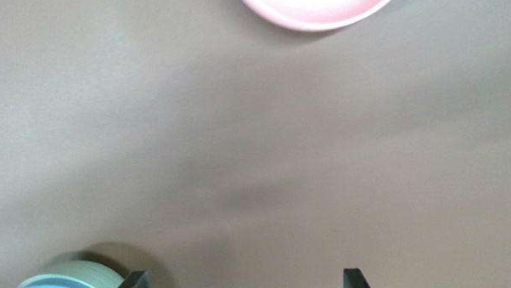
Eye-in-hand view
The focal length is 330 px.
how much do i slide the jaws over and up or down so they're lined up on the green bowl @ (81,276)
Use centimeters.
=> 16.8 cm left, 7.6 cm down.
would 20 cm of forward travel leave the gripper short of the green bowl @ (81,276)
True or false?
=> False.
